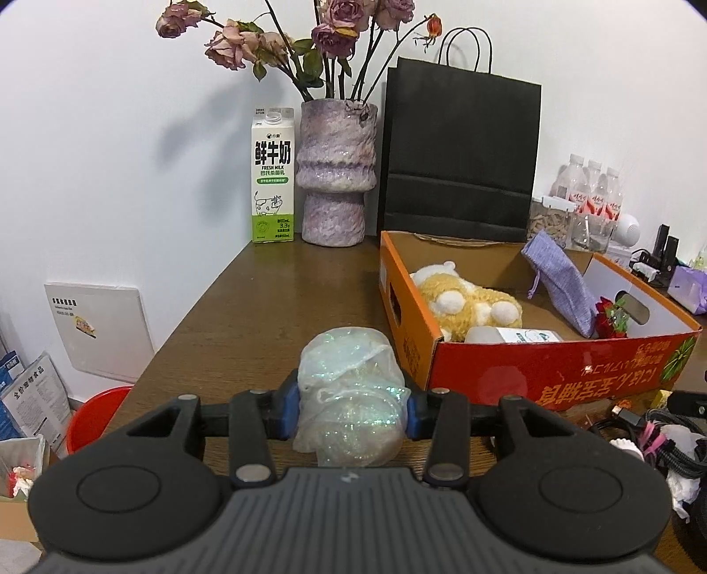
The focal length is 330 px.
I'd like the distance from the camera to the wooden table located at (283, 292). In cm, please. ~38.5 cm
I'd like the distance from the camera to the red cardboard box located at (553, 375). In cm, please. ~18.8 cm
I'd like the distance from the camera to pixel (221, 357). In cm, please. ~26.6 cm
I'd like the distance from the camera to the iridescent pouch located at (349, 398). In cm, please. ~11.6 cm
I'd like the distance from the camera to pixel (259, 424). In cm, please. ~8.1 cm
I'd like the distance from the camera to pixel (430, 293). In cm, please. ~27.7 cm
